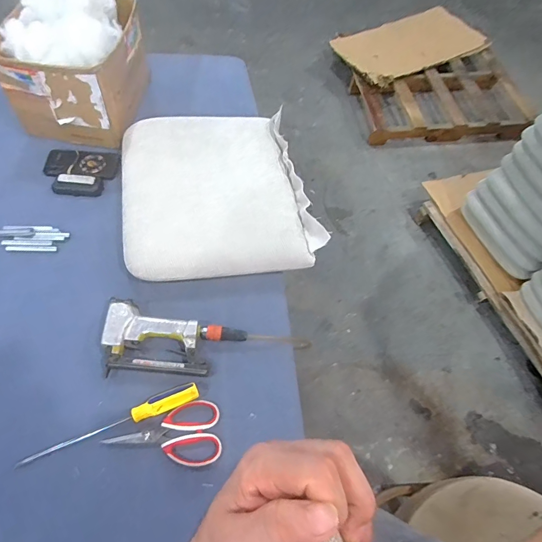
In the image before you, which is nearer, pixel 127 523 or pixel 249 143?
pixel 127 523

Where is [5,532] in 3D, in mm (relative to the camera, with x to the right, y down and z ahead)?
(-378, 372, 462)

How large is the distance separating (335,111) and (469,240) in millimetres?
950

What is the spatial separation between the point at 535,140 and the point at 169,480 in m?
1.60

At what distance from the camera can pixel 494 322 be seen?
1.59 metres

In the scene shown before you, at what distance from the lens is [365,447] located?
1.29m

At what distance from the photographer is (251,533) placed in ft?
0.63

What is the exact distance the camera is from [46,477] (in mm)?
512

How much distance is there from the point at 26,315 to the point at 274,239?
49.3cm

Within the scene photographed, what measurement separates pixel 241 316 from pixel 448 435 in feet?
3.47

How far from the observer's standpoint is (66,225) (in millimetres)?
749

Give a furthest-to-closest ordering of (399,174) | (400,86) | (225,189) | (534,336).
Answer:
(400,86) → (399,174) → (534,336) → (225,189)

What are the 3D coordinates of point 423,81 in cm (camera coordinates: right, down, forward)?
(89.0, -111.4, 233.1)

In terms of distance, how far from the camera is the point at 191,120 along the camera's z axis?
0.88 m

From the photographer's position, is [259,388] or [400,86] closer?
[259,388]

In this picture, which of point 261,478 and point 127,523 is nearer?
point 261,478

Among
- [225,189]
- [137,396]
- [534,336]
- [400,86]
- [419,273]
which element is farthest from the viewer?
[400,86]

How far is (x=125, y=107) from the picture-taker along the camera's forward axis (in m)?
0.88

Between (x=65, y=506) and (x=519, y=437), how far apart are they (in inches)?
58.20

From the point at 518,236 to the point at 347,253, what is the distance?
25.30 inches

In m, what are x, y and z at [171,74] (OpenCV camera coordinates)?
(-0.295, -0.569, 1.073)

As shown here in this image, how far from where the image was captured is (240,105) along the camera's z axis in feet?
3.31

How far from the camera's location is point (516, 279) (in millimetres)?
1567
